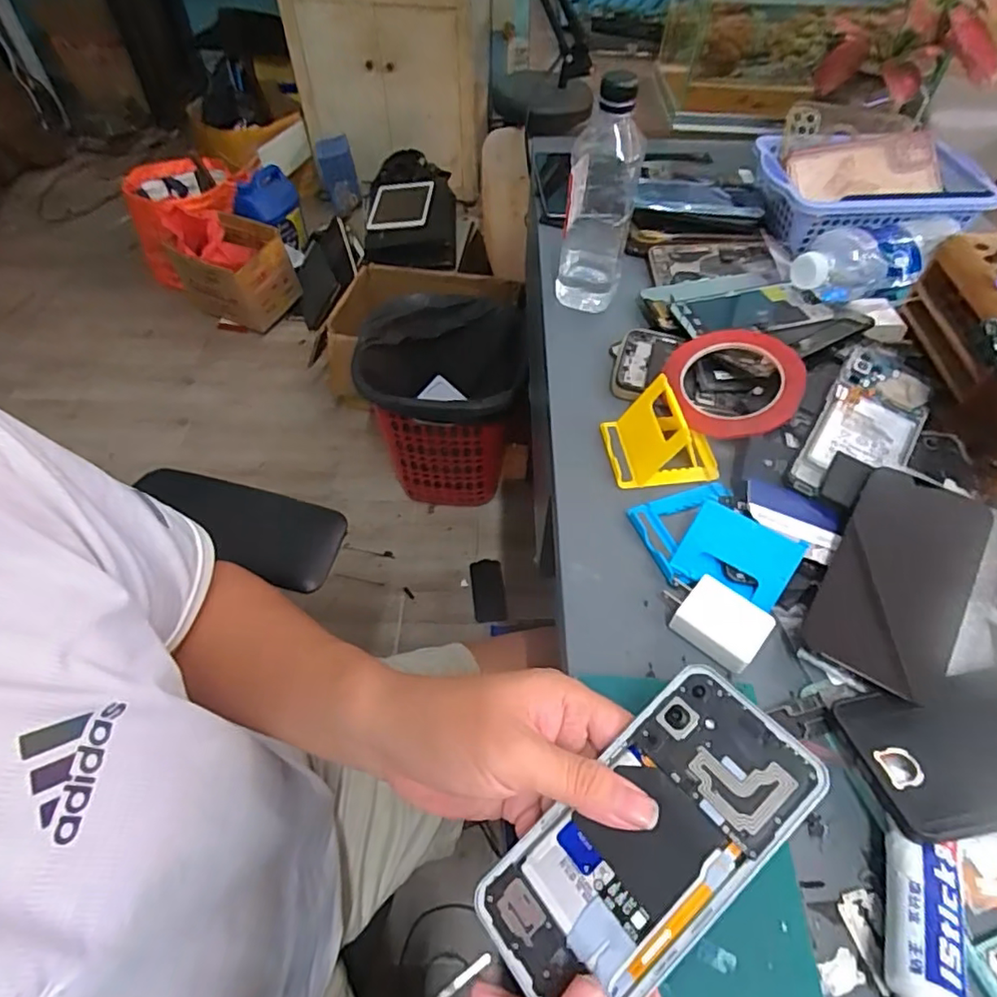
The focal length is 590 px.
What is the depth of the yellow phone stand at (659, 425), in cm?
46.3
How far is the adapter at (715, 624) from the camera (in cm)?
38.0
